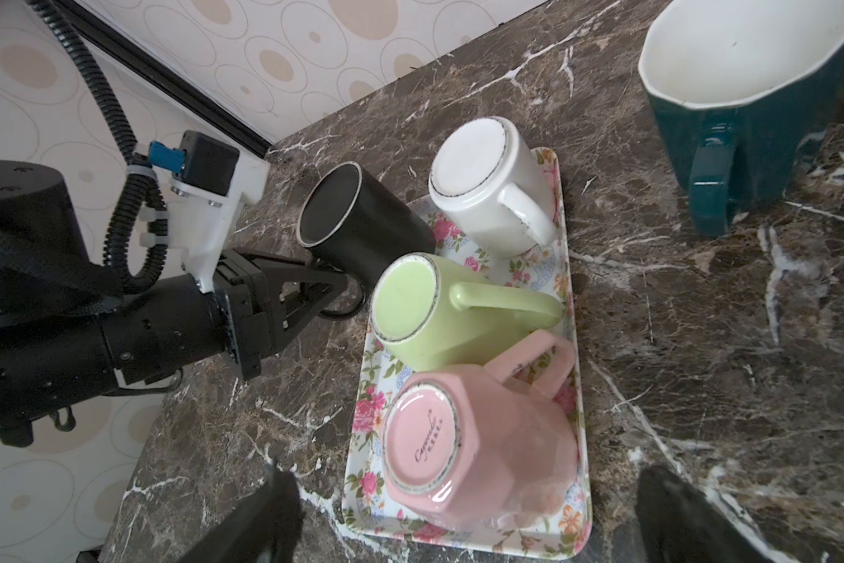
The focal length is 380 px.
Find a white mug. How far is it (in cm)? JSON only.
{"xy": [489, 184], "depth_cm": 26.8}
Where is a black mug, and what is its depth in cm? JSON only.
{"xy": [358, 229], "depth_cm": 30.7}
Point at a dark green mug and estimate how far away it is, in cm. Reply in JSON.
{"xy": [742, 61], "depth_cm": 21.9}
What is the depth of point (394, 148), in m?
0.521
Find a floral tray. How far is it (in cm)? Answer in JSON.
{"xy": [373, 513], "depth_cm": 31.2}
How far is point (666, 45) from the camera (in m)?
0.202
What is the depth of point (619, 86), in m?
0.345
